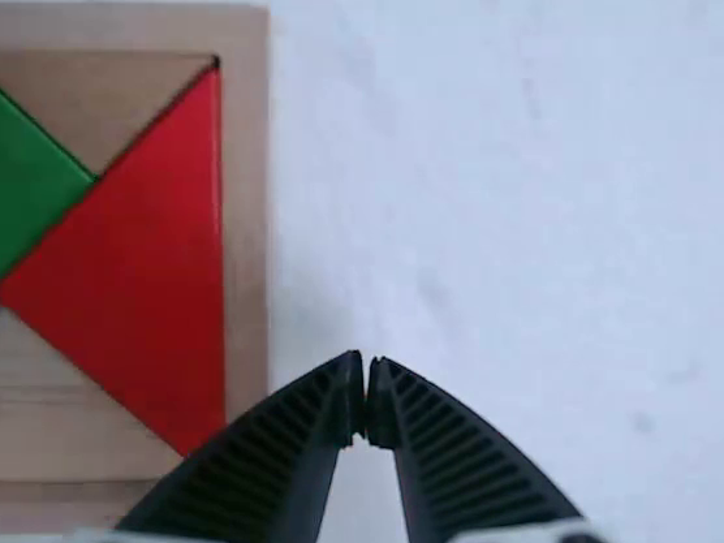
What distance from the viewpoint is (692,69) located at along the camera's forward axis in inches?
5.24

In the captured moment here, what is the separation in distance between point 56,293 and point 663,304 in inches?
5.78

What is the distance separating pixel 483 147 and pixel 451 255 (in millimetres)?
26

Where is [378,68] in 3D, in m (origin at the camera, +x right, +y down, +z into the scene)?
(0.004, -0.045, 0.131)

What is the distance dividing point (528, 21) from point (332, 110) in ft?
0.153

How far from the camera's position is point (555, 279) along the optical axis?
5.67 inches

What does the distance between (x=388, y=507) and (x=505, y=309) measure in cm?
6.3

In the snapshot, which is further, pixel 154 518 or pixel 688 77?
pixel 688 77

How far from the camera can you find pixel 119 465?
15.4 cm

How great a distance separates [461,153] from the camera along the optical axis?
13.6 centimetres

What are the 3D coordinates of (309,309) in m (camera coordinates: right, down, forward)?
(-0.013, 0.009, 0.146)

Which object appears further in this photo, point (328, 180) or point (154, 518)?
point (328, 180)

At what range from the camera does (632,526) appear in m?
0.165

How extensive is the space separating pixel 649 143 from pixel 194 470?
11.9 cm

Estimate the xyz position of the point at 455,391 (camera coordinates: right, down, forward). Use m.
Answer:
(0.024, 0.031, 0.152)

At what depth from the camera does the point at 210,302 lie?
14.2 centimetres

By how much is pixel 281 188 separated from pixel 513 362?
72mm

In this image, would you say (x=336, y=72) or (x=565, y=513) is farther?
(x=336, y=72)

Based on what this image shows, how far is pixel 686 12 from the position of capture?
130 millimetres

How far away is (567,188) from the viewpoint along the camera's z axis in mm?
139

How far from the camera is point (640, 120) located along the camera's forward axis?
13.6cm
